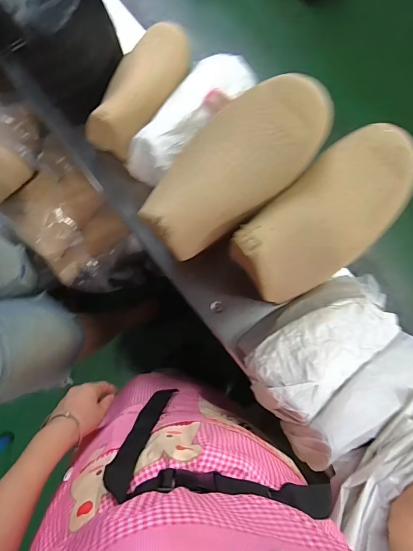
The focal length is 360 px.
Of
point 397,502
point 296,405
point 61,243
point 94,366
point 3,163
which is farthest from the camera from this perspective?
point 94,366

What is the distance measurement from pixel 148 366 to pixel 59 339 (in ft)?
1.741

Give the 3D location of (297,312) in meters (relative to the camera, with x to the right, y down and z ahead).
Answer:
(0.135, 0.055, 0.540)

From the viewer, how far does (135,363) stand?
1.172 metres

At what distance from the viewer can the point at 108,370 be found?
3.791ft

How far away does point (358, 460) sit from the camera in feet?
1.721

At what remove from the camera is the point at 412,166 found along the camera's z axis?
378mm

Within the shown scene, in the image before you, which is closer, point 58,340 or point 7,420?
point 58,340

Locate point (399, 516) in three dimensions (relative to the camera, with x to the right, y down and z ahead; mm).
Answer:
(267, 334, 499)

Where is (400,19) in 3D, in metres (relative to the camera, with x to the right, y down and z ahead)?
(0.500, -0.660, 0.958)

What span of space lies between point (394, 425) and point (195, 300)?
0.338 metres

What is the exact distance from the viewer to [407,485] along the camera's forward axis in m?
0.511

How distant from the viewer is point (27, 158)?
662 millimetres

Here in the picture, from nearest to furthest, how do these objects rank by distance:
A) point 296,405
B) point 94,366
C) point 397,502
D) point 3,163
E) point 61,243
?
point 296,405 → point 397,502 → point 3,163 → point 61,243 → point 94,366

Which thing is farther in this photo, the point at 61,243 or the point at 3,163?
the point at 61,243

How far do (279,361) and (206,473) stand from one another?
0.630ft

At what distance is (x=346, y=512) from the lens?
0.488 metres

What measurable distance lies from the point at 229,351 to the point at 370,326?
0.687 ft

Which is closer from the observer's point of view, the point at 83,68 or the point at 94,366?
the point at 83,68

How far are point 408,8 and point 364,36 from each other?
0.127 metres

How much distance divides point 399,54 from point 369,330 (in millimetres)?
850

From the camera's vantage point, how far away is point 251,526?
231mm

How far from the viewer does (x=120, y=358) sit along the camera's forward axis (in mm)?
1165
